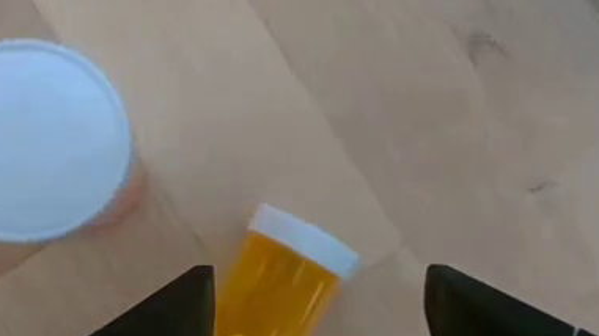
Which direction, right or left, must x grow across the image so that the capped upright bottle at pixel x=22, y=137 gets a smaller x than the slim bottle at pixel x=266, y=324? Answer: right
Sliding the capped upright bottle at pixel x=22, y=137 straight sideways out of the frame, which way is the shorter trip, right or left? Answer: left
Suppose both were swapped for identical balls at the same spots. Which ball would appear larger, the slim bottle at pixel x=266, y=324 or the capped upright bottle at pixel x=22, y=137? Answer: the capped upright bottle
